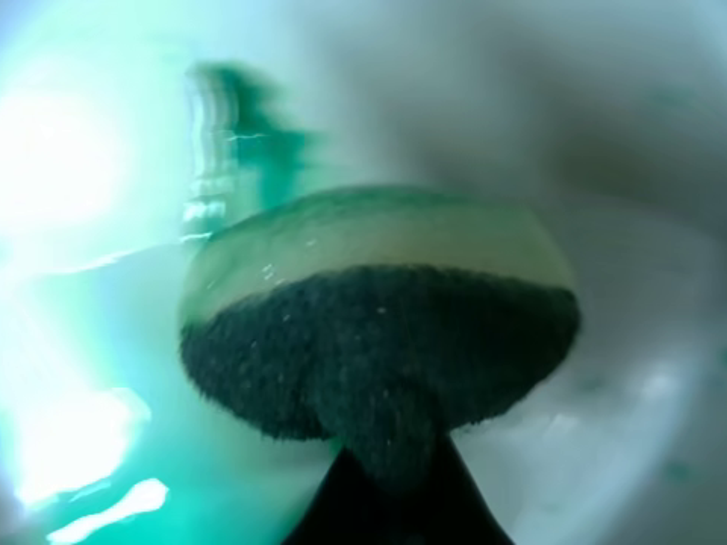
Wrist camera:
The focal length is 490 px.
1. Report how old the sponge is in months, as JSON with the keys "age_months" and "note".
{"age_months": null, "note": "The sponge's age can't be told from the photo."}
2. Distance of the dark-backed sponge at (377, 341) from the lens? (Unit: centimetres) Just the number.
7.8
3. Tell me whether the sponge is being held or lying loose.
The sponge is being held, with its dark side pinched in the black gripper.
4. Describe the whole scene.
A black gripper at the bottom holds a sponge with a pale yellow-green layer and a rough, dark layer. Behind it is a blurry, shiny background, tinted green on the left and whitish grey on the right. Bright glare shows along the left side.
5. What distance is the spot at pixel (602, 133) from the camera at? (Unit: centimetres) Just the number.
9.1
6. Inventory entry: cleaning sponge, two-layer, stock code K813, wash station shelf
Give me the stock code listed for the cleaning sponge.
The stock code listed for the cleaning sponge is K813.
